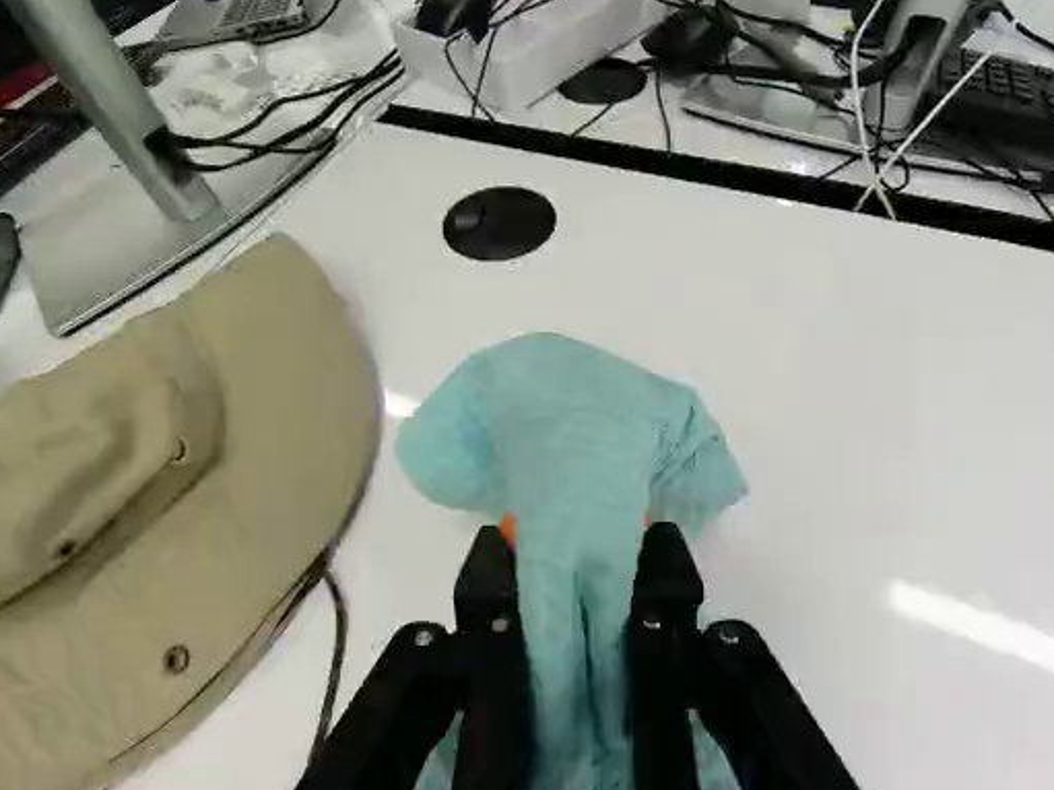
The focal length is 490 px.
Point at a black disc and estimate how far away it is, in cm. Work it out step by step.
Position in the image: (504, 221)
Edge pixels: (443, 229), (556, 217)
Span in the image = sqrt((556 - 443)^2 + (229 - 217)^2) = 114 px
True span ≈ 8.6 cm
Depth = focal length * true span / span in the image = 490 * 8.6 / 114 = 37.0 cm
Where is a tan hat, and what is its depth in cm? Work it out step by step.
Position in the image: (143, 504)
Edge pixels: (13, 389), (201, 719)
Span in the image = sqrt((201 - 13)^2 + (719 - 389)^2) = 380 px
True span ≈ 17.1 cm
Depth = focal length * true span / span in the image = 490 * 17.1 / 380 = 22.1 cm
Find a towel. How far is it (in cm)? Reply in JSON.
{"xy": [549, 432], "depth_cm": 15.1}
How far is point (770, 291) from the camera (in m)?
0.326
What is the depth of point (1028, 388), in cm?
27.9
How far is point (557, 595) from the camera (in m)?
0.124
